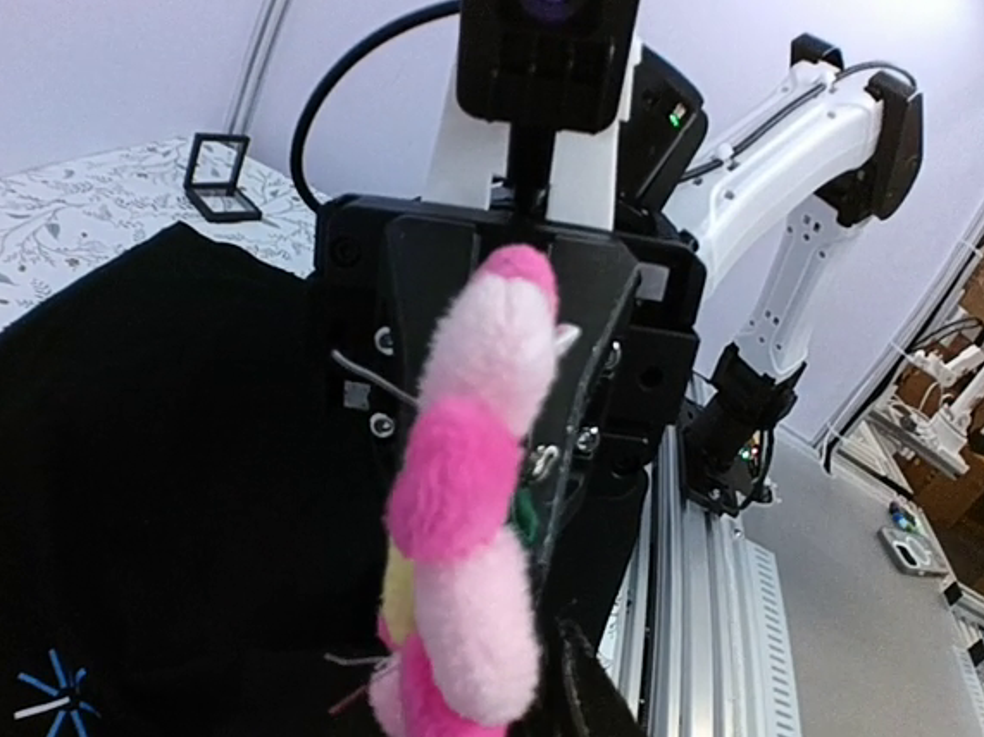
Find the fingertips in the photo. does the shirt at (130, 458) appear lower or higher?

Higher.

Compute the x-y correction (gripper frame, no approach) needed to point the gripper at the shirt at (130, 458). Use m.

Left by 0.210 m, down by 0.100 m.

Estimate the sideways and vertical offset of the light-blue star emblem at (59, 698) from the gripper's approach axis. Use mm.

Left by 185 mm, down by 127 mm.

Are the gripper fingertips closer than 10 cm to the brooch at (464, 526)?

Yes.

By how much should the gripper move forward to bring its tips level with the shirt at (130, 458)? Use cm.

Approximately 18.2 cm.

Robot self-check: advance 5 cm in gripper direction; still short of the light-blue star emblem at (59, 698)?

No.

